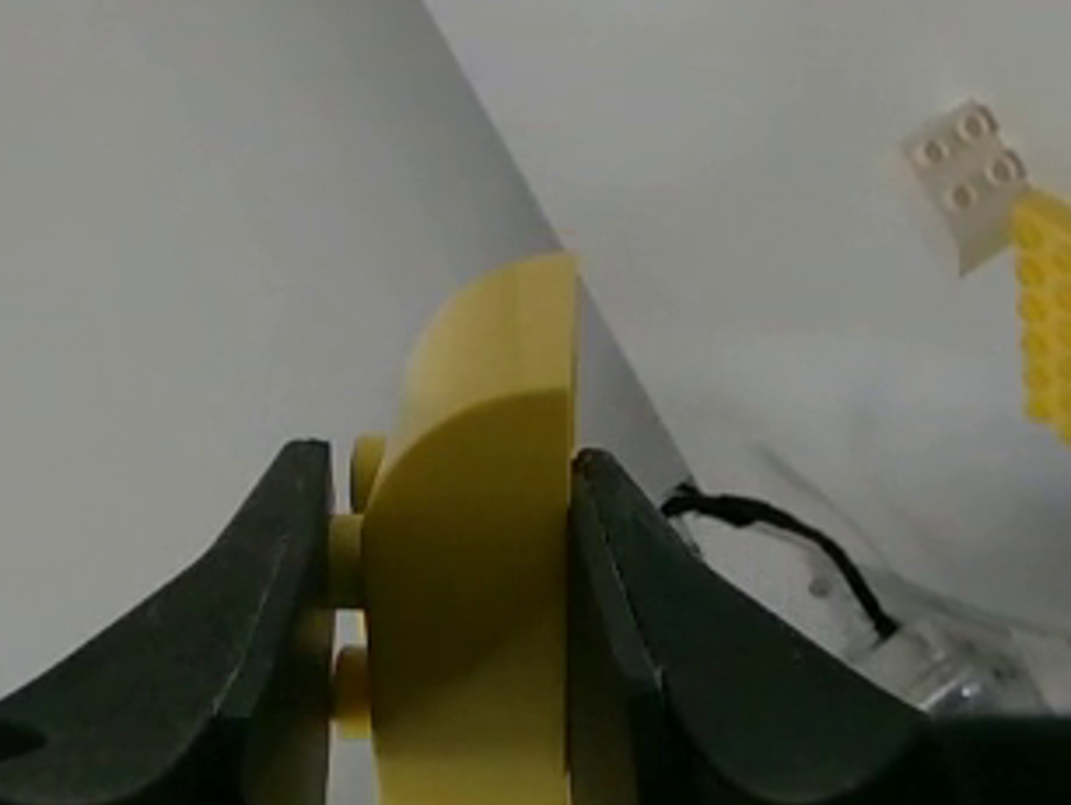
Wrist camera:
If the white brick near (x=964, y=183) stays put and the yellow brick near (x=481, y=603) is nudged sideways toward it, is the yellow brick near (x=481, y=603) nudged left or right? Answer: Right
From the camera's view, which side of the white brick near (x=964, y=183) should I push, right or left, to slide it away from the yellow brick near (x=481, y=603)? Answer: Left
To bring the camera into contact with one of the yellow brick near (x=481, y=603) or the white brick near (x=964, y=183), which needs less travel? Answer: The yellow brick
